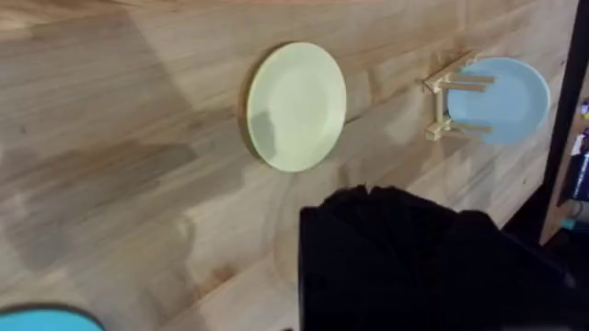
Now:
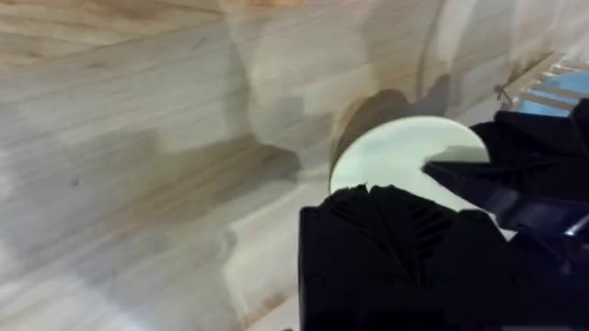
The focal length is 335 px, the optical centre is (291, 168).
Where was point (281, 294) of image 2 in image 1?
[230, 266]
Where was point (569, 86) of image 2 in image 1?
[479, 73]
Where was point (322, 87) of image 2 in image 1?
[234, 68]
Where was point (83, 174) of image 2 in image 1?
[30, 123]
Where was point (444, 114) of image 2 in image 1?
[366, 101]
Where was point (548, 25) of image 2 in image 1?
[456, 27]
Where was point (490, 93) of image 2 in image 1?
[413, 84]
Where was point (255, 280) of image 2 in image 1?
[201, 246]
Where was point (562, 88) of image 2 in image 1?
[475, 76]
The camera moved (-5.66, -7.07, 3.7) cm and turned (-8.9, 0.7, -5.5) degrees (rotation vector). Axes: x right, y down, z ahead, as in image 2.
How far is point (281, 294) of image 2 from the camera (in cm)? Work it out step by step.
Match in image 1: (230, 266)
Lens distortion: small
Without the rotation = (230, 266) rotated by (8.9, -0.7, 5.5) degrees = (221, 206)
Disparity in y = 206 - 294 = -88 px
Pixels from centre = 206 - 168 = 38 px
Depth = (focal length * move down - pixels from centre * move ahead) / disparity = (335 * (-7.07) - 38 * 3.7) / (-88) = (-2368.45 - 140.6) / (-88) = -2509.05 / (-88) = 28.5 cm
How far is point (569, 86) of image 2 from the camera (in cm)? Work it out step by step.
Match in image 1: (479, 73)
Lens distortion: small
Without the rotation = (479, 73) rotated by (8.9, -0.7, 5.5) degrees = (495, 34)
Disparity in x = 495 - 569 = -74 px
Pixels from centre = 495 - 291 = 204 px
Depth = (focal length * move right - pixels from centre * move ahead) / disparity = (335 * (-5.66) - 204 * 3.7) / (-74) = (-1896.1 - 754.8) / (-74) = -2650.9 / (-74) = 35.8 cm
